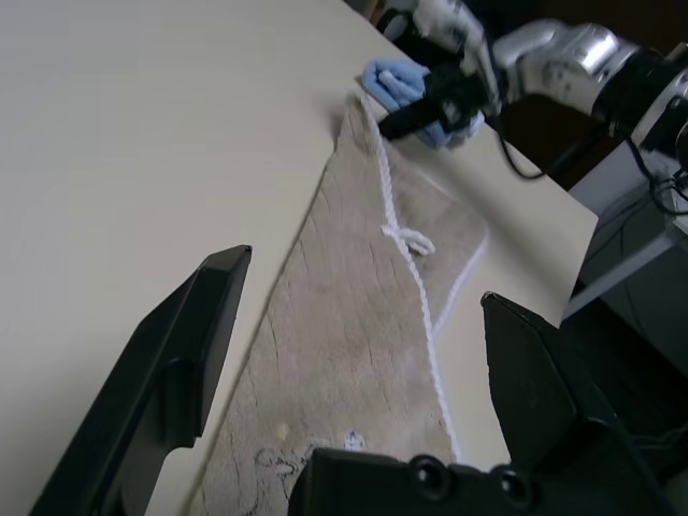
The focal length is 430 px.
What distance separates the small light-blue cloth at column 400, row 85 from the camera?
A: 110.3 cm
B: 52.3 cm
B: 52.3 cm
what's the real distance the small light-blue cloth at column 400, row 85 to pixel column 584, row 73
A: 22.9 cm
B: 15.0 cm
A: 22.9 cm
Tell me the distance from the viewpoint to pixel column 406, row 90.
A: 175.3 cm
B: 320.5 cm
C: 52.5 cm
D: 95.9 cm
C: 52.5 cm
